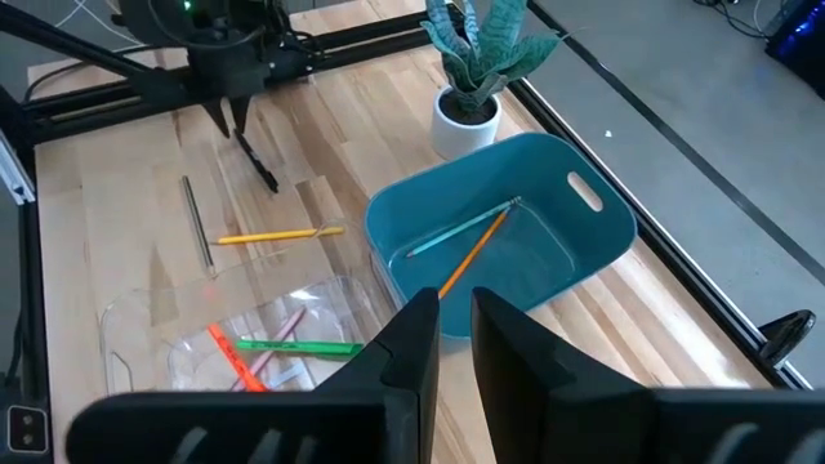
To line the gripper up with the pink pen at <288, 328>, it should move 16.6 centimetres to the left and 21.8 centimetres down.
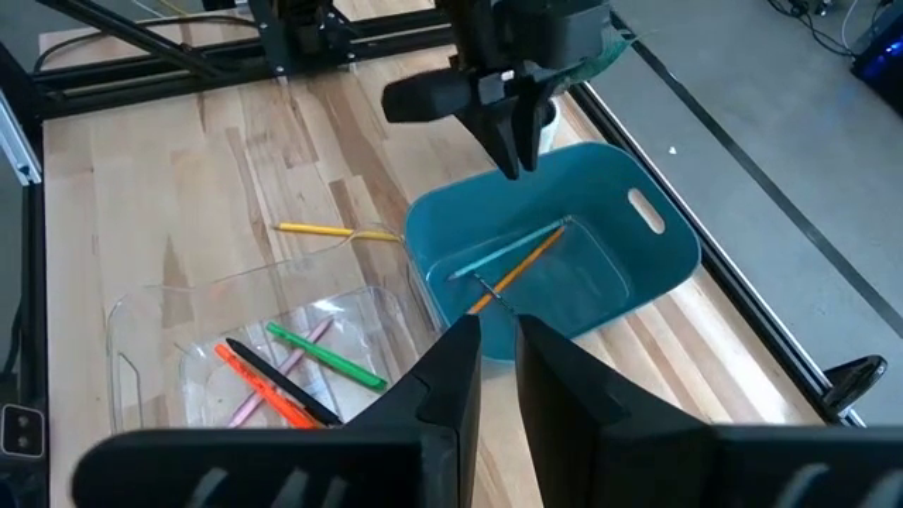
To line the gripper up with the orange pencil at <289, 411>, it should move 17.8 centimetres to the left and 24.3 centimetres down.
